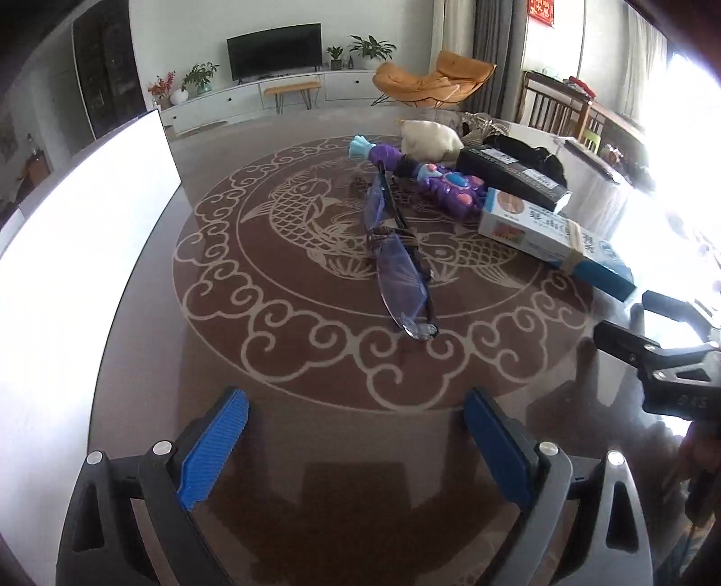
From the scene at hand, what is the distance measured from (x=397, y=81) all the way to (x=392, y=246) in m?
2.16

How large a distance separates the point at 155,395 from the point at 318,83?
264.3 centimetres

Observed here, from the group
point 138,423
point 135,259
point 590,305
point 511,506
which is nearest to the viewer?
point 511,506

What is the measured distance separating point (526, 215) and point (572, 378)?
0.12 metres

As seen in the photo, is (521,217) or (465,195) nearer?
(521,217)

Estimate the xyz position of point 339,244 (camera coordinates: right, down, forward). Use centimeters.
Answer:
(-0.8, -4.4, 17.6)

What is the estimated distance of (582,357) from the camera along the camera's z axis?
12.3 cm

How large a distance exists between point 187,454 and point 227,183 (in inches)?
10.09

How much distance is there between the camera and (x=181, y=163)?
0.30 meters

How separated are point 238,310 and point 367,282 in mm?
75

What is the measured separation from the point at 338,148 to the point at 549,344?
0.28m

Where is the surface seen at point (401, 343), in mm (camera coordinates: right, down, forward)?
(24, 15, 134)

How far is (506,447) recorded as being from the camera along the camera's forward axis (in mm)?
72

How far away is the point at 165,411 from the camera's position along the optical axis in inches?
4.37

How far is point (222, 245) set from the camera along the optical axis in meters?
0.18

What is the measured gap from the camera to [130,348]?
13.1 centimetres

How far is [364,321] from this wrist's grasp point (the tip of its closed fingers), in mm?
33

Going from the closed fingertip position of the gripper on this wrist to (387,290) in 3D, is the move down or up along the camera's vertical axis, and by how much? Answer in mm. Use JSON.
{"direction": "up", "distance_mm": 47}

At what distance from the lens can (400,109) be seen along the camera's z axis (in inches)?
16.03

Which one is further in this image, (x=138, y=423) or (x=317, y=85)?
(x=317, y=85)

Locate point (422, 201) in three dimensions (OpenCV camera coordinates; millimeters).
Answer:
(56, -90, 207)

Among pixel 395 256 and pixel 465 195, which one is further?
pixel 465 195

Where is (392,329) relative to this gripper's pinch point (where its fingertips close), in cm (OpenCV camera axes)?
(2.0, -2.7, 0.8)

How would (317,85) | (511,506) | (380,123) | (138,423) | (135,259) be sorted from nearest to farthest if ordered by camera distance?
(511,506) < (138,423) < (135,259) < (380,123) < (317,85)

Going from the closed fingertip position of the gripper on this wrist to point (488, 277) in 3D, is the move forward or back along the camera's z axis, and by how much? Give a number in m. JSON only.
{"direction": "forward", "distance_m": 0.028}

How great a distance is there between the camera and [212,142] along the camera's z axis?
33.9 cm

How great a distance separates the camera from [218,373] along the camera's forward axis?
0.12 meters
